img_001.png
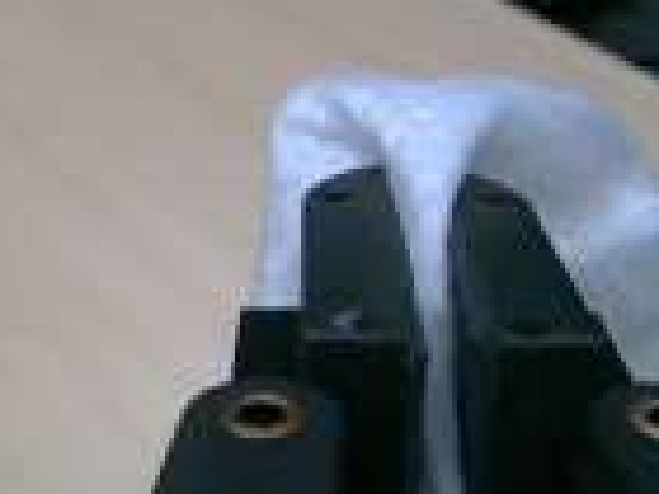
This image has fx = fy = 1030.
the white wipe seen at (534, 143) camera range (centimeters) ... 12.0
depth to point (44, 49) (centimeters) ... 51.1
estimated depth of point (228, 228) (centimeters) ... 42.9
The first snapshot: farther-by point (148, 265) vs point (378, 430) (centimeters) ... 33.6
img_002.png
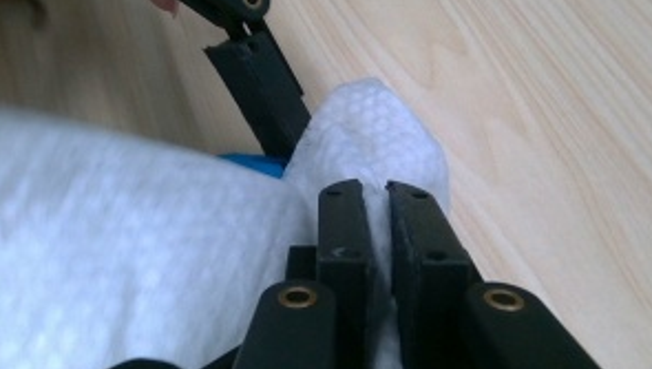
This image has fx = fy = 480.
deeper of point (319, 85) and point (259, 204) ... point (319, 85)
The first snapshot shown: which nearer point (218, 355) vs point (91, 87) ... point (218, 355)
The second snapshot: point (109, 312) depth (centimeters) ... 9.3
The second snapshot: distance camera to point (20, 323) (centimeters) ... 9.5
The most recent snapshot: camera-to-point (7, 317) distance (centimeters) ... 9.9
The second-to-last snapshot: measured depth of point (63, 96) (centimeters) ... 48.5
